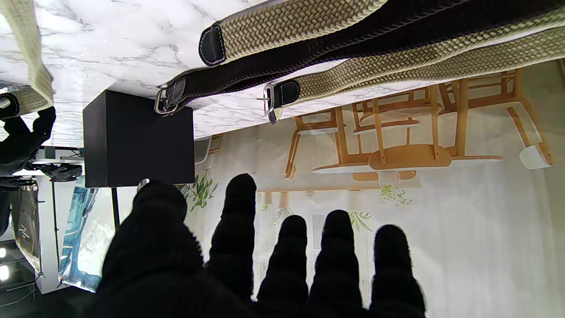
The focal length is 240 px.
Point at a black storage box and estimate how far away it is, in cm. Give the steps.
Location: (138, 141)
Opposite edges: (137, 96), (140, 180)
Size in the image = sqrt((140 - 137)^2 + (180 - 96)^2) = 84 px
True size: about 13.5 cm
Distance = focal length * true size / size in the image = 240 * 13.5 / 84 = 38.6 cm
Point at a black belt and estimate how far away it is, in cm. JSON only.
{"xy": [450, 23], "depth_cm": 19.3}
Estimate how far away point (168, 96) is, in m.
0.342
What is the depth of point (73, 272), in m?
2.099
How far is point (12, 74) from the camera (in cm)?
29.2
